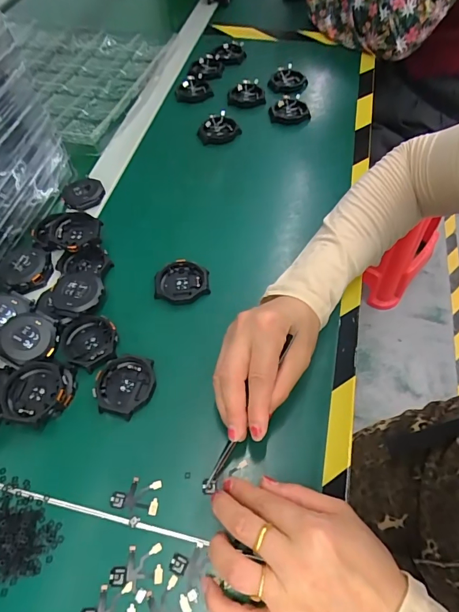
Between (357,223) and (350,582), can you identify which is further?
(357,223)

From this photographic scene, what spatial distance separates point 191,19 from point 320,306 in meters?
0.776

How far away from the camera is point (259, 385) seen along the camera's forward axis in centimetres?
27.0

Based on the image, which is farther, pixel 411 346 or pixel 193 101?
pixel 411 346

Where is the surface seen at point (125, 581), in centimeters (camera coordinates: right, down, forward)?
(-6.9, 18.4, 26.1)

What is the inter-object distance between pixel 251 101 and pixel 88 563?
0.597m

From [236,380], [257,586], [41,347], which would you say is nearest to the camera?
[257,586]

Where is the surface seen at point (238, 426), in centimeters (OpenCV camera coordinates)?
(0.6, 8.5, 27.5)

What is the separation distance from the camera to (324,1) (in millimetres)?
706

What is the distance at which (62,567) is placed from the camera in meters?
0.268

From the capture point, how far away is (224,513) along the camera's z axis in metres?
0.252

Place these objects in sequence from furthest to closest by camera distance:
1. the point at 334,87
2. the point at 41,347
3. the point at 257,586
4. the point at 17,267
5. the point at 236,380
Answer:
the point at 334,87, the point at 17,267, the point at 41,347, the point at 236,380, the point at 257,586

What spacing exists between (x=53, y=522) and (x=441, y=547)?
1.118 ft

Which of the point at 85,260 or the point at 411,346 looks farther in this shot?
the point at 411,346

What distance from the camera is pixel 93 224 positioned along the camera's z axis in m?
0.428

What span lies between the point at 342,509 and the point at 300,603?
0.062m

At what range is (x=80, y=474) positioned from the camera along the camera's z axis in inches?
11.77

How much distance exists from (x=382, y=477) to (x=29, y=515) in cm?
37.0

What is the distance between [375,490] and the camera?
0.450 m

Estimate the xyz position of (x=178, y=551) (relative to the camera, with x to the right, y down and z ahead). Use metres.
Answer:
(-0.035, 0.170, 0.269)

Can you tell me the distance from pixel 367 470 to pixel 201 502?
0.269 m

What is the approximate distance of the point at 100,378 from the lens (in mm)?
333

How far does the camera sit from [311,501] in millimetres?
261
